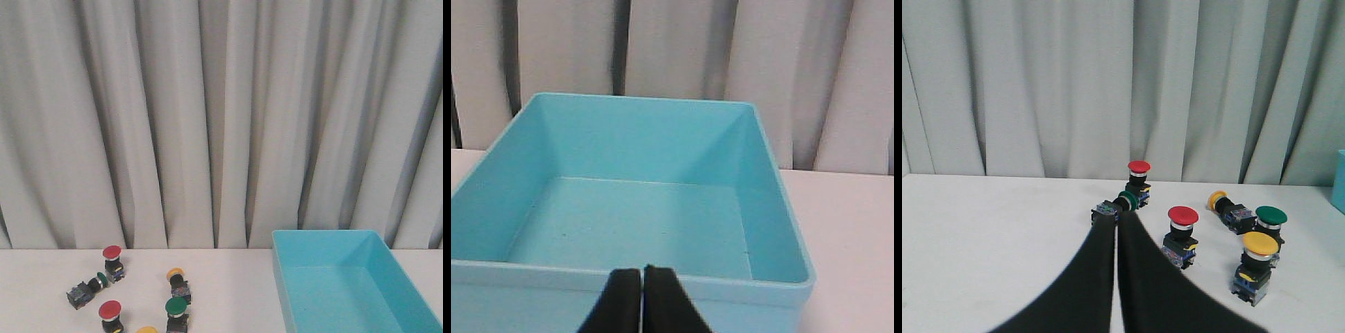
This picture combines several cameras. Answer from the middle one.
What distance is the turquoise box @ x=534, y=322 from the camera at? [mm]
327

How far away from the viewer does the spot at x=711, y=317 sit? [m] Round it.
0.32

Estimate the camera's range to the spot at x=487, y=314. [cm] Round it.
32

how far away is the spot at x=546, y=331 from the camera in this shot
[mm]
330

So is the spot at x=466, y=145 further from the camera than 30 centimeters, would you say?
yes

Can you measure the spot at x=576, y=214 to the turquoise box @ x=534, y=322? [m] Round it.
0.23

